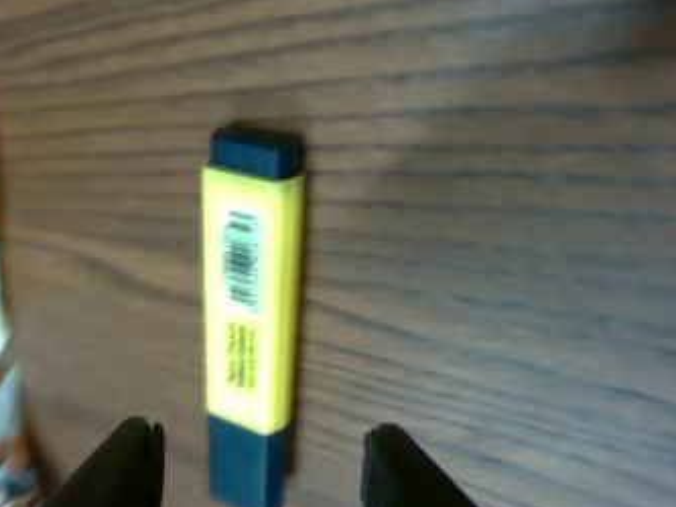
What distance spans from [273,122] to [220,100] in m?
0.016

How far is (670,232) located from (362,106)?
2.64 inches

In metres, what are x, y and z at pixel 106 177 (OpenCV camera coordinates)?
(-0.069, -0.023, 0.190)

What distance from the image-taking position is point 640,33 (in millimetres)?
122

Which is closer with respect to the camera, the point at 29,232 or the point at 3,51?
the point at 3,51

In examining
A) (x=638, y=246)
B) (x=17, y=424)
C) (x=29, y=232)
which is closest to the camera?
(x=638, y=246)

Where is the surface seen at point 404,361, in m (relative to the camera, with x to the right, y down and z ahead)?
(0.017, 0.028, 0.173)

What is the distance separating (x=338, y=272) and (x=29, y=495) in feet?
0.587

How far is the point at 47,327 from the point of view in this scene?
23.3cm

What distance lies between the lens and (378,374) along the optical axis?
17.8cm

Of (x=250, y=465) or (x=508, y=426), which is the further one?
(x=250, y=465)

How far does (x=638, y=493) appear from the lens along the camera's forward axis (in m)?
0.161

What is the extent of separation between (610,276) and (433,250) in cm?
3.7

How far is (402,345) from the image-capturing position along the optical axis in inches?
6.74

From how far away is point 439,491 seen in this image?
73 mm

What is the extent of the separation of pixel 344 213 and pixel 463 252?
30 millimetres

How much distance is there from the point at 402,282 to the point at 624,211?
0.051 meters

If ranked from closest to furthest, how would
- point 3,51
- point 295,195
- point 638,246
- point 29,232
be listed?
point 638,246, point 295,195, point 3,51, point 29,232

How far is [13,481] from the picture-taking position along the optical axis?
0.834ft

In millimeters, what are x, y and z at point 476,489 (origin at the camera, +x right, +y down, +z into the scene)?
(35, 62, 180)

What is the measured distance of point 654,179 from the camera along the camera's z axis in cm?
13.1

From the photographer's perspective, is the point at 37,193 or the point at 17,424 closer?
the point at 37,193

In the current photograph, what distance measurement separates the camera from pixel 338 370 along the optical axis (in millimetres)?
183
